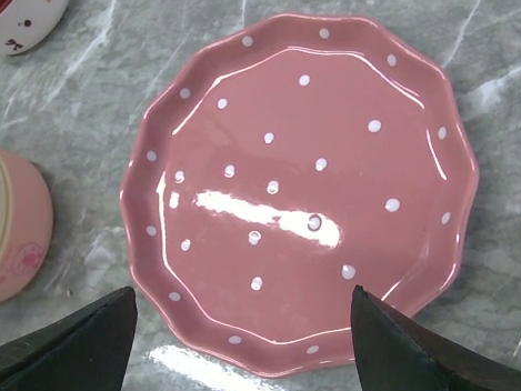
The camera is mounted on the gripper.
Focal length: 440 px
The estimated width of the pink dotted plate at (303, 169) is 191 millimetres.
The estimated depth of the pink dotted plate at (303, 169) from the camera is 242 millimetres.
